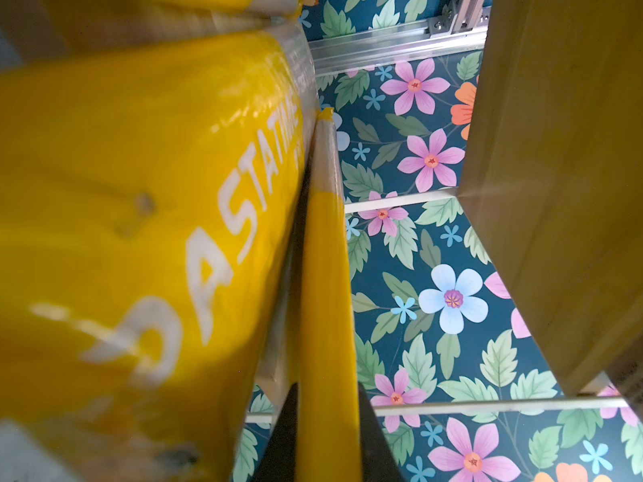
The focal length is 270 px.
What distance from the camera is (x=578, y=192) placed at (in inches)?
5.17

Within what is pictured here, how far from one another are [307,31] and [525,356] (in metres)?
0.532

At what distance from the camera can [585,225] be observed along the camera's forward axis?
0.128m

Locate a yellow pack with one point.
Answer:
[326,293]

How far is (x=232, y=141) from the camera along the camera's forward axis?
0.063 meters

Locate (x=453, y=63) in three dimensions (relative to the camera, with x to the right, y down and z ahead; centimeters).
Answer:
(21.1, -26.5, 42.5)

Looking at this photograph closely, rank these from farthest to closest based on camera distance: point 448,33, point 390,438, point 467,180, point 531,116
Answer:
point 448,33
point 390,438
point 467,180
point 531,116

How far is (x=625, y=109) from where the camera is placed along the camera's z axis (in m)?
0.105

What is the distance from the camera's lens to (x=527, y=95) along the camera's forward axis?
0.543 feet

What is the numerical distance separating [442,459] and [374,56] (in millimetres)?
554

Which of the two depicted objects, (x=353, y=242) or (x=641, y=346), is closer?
(x=641, y=346)

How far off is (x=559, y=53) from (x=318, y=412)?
7.71 inches

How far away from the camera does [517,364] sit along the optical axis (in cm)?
33.8

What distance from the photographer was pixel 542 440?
320 millimetres

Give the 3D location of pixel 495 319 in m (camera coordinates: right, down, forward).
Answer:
(0.233, 0.099, 0.351)

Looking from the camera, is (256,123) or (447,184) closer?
(256,123)

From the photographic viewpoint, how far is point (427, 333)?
1.198ft

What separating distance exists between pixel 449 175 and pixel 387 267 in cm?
15.9
